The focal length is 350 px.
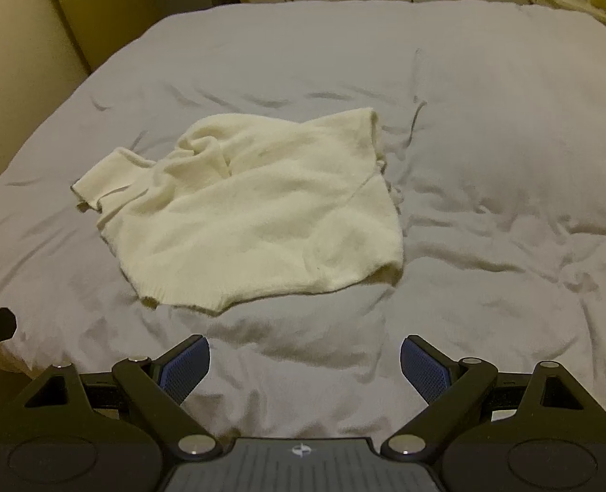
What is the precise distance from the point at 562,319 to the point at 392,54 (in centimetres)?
63.6

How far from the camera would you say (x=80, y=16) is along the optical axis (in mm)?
1503

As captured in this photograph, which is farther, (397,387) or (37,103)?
(37,103)

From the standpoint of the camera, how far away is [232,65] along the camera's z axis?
81.3 cm

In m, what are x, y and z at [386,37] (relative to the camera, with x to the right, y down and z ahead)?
(0.200, -0.512, 0.747)

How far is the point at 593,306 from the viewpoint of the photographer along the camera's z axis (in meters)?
0.342

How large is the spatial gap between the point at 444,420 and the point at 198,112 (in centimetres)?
78.5

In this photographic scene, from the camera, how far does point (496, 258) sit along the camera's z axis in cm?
41.9

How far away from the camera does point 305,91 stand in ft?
2.265

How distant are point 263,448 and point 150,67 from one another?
3.729 feet

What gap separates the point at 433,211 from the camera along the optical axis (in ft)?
1.588

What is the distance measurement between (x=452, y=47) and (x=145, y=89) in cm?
78.1

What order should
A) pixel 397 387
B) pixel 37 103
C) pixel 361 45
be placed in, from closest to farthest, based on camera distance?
pixel 397 387
pixel 361 45
pixel 37 103

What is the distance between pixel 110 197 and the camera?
590 millimetres

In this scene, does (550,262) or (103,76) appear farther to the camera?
(103,76)

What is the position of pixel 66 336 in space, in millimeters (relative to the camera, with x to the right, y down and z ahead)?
(-380, 138, 468)

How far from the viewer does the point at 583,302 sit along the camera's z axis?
35.5 cm

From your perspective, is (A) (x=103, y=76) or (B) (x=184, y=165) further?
(A) (x=103, y=76)

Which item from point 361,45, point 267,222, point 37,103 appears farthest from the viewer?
point 37,103

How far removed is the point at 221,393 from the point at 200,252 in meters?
0.206

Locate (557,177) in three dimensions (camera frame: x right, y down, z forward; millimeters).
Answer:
(380, -109, 430)

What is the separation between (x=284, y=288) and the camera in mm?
447

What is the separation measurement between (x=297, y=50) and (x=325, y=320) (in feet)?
2.260
